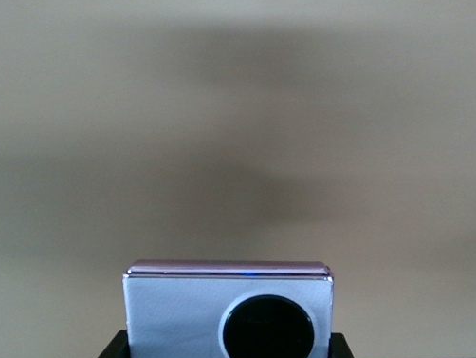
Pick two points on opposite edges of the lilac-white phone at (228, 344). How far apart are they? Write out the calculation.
Actual size ≈ 7.3 cm
Opposite edges: (130, 344), (328, 344)
Size in the image = 328 - 130 = 198 px
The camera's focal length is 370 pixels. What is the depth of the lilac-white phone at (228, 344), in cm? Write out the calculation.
Distance from the camera = focal length × actual size / size in the image = 370 × 7.3 / 198 = 13.6 cm
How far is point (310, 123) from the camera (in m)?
0.264
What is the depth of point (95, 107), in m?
0.258
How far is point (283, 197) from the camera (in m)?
0.294
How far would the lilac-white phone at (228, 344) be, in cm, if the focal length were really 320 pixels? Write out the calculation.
Distance from the camera = focal length × actual size / size in the image = 320 × 7.3 / 198 = 11.8 cm
